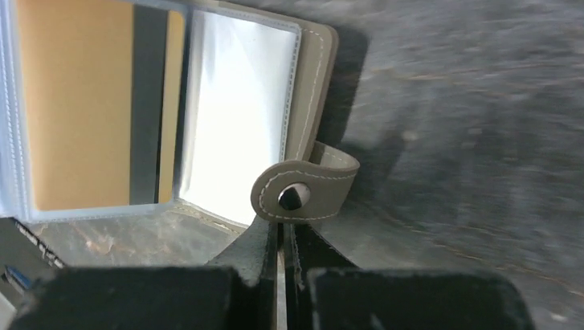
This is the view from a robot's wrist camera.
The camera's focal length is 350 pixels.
What's the depth of the spot at pixel 556,217 in this frame?
[A] 0.11 m
[B] 0.23 m
[A]
Is it the case that the spot at pixel 381,36 is closer to the camera than the spot at pixel 66,173?
[A] Yes
[B] No
[A]
What is the depth value of the spot at pixel 54,26?
[A] 0.05 m
[B] 0.08 m
[C] 0.12 m
[C]
Is the spot at pixel 46,105 farther from the camera than the spot at pixel 549,76, or is it the other way around?
[A] the spot at pixel 46,105
[B] the spot at pixel 549,76
[A]
